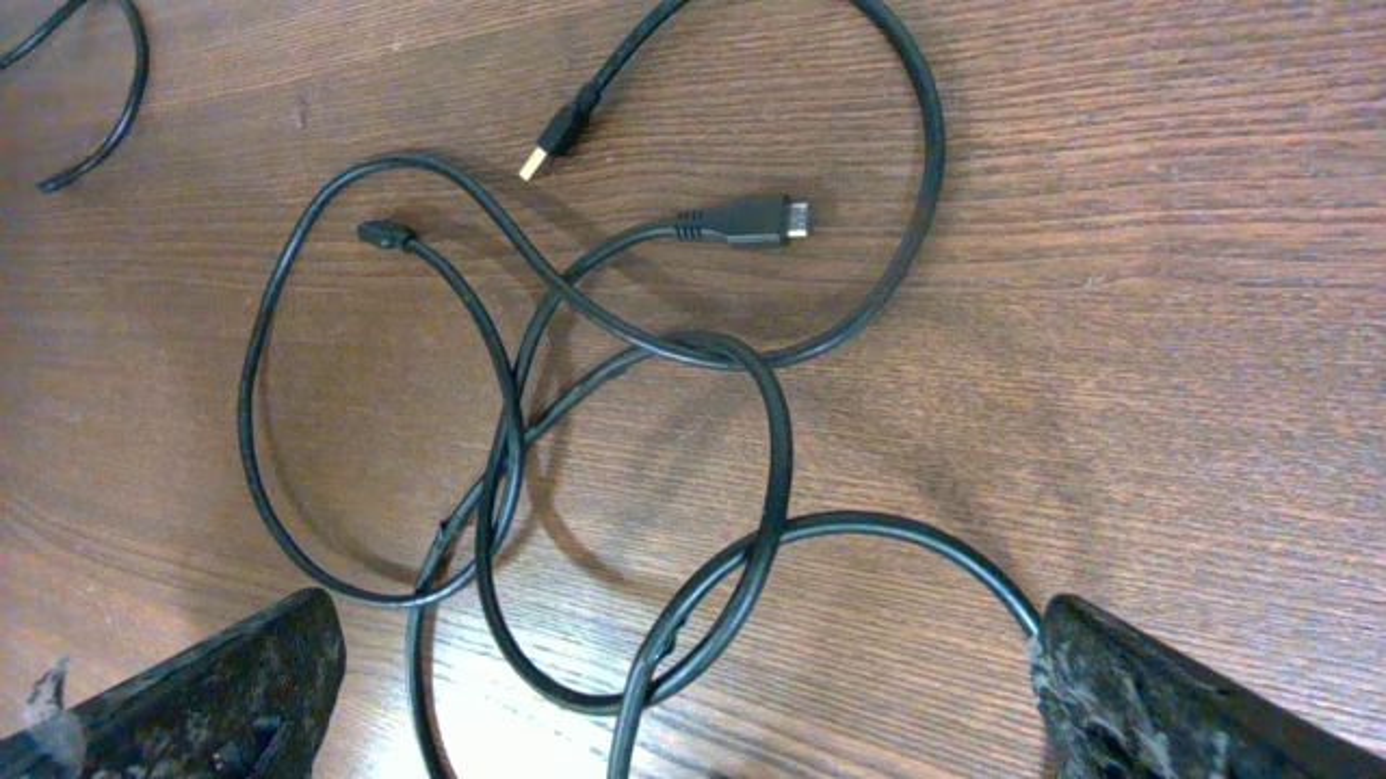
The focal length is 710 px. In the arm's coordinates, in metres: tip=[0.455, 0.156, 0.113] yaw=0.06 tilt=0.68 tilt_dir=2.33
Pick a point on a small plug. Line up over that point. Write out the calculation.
Small plug: at (752, 223)
Spot straight below the gripper: (870, 545)
Offset right in the picture ≈ -0.036 m
Offset up in the picture ≈ 0.093 m
Picture right, in the arm's axes = (cos(yaw), sin(yaw)) = (cos(0.06), sin(0.06)) = (0.998, 0.060)
Picture up, in the arm's axes = (-sin(yaw), cos(yaw)) = (-0.060, 0.998)
Move = offset right · picture right + offset up · picture up = -0.036 · (0.998, 0.060) + 0.093 · (-0.060, 0.998) = (-0.042, 0.091) m
New position = tip + move = (0.455, 0.156) + (-0.042, 0.091) = (0.413, 0.247) m
Length of the move = √((-0.042)² + 0.091²) = 0.100 m
Lined up before moving (within 0.02 m)? 0.100 ≥ 0.02, so no
